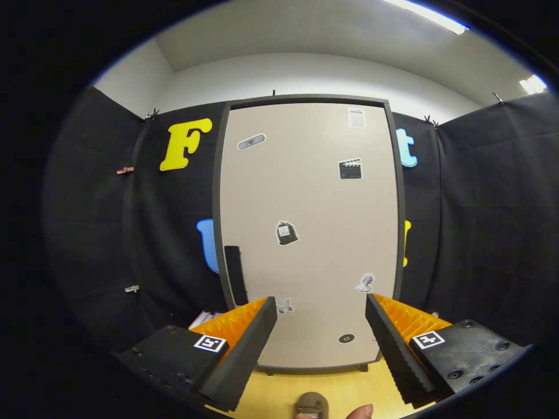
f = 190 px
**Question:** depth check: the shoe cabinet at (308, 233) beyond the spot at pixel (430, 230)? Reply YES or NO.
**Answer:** NO

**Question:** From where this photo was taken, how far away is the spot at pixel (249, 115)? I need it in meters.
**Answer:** Depth: 0.358 m.

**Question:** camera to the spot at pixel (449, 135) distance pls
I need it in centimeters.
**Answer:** Its depth is about 70.5 cm.

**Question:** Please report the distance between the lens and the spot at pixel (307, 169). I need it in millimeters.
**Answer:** Close to 345 mm.

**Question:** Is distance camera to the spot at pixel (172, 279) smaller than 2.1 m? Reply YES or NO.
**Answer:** YES

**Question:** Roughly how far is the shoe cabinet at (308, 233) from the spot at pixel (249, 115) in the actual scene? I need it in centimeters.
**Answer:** Around 30.4 cm.

